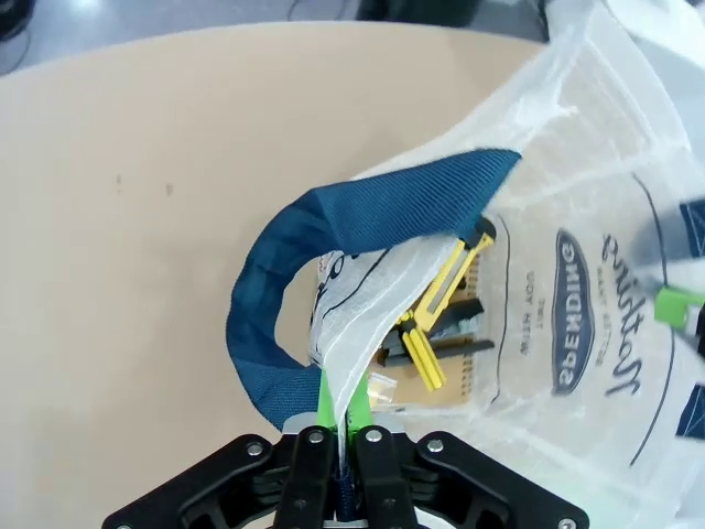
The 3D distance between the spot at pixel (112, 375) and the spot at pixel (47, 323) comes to 9.4 centimeters.
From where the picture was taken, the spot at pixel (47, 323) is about 33.6 centimeters away.
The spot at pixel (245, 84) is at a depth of 38.9 centimeters.
